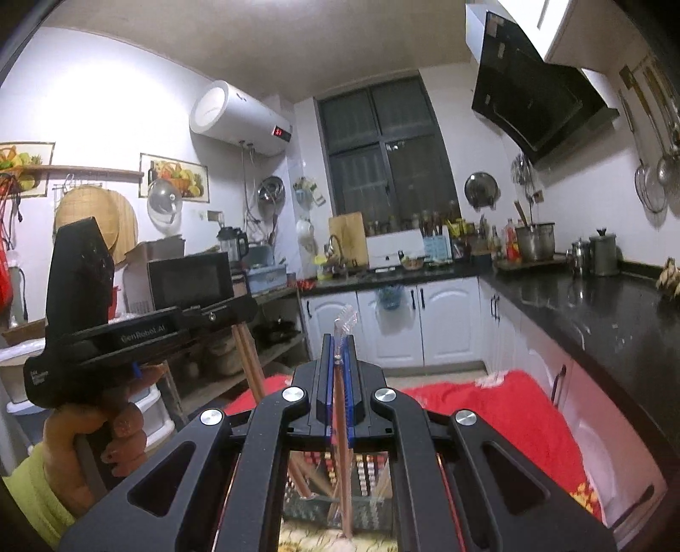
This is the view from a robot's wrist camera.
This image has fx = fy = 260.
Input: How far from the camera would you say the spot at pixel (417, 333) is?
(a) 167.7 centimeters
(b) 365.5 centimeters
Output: (a)
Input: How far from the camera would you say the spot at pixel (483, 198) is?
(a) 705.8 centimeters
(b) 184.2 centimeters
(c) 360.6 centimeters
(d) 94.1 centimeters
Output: (b)
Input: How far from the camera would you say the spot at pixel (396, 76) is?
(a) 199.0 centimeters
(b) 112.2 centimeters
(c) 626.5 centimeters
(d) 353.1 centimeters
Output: (a)
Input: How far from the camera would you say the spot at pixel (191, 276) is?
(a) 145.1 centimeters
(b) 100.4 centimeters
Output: (b)
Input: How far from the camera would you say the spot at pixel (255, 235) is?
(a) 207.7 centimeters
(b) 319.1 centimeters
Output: (a)
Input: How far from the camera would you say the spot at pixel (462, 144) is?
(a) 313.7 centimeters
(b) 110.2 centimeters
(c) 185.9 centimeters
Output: (c)
